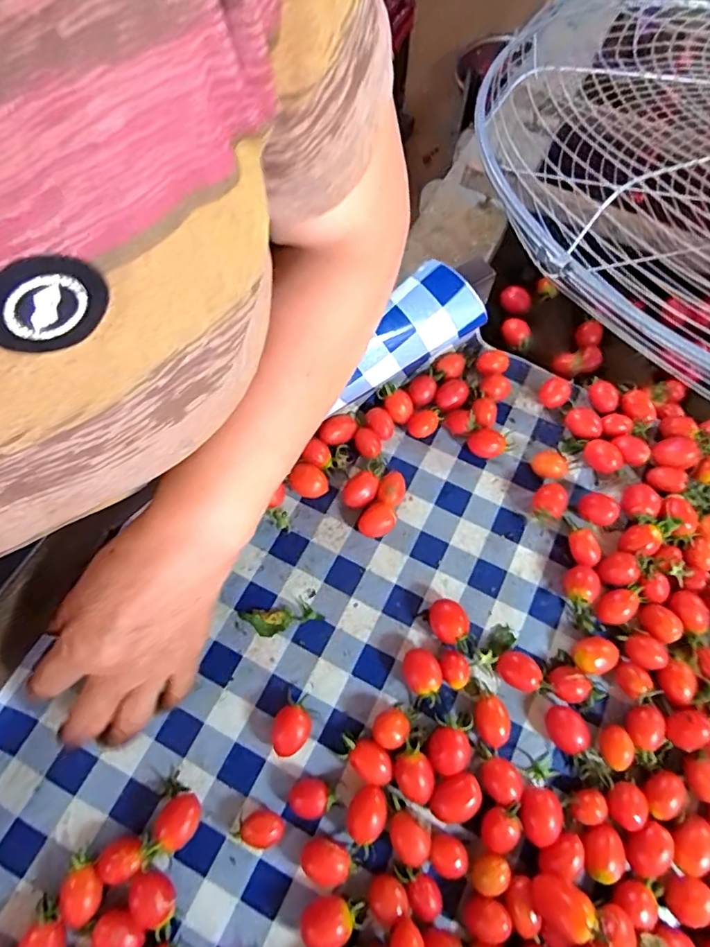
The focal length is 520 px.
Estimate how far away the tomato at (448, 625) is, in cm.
37.8
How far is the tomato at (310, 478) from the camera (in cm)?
41.2
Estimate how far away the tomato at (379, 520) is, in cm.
40.6
